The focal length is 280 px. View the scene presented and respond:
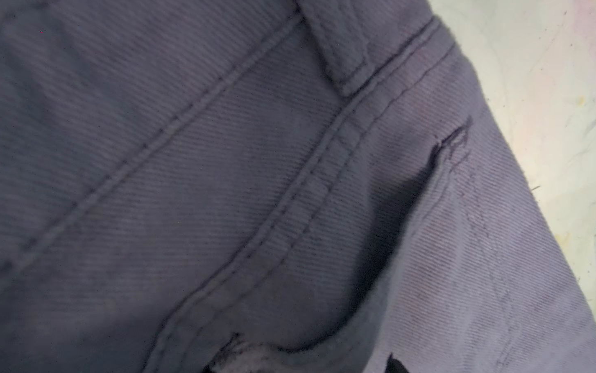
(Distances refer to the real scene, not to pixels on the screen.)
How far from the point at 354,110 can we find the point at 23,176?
0.085 meters

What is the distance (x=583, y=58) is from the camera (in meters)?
0.145

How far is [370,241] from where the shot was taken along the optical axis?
0.316 feet

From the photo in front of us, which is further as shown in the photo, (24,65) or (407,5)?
(407,5)

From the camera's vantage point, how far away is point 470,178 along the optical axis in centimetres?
11.2

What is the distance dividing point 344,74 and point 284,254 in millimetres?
55

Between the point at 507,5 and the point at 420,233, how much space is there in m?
0.103

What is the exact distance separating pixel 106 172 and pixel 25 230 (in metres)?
0.021

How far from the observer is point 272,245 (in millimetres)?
86

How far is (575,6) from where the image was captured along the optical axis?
13.7 centimetres

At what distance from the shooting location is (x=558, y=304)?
153 mm

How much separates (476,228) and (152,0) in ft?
0.446

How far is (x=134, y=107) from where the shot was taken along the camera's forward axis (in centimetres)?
6.9

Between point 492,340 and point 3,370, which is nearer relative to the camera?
point 3,370

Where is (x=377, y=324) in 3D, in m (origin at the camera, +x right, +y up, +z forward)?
(0.031, -0.050, 0.102)

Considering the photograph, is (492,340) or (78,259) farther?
(492,340)

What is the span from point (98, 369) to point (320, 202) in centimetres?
7.6

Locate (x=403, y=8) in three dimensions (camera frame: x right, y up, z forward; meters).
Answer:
(0.036, 0.056, 0.094)

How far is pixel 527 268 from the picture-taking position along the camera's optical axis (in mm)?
138

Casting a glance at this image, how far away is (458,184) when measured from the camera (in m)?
0.108

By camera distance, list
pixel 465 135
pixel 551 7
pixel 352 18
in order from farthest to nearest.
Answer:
1. pixel 551 7
2. pixel 465 135
3. pixel 352 18

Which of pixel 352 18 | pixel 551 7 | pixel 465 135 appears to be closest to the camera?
pixel 352 18

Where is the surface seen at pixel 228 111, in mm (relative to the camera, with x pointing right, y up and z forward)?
(-19, 19, 77)
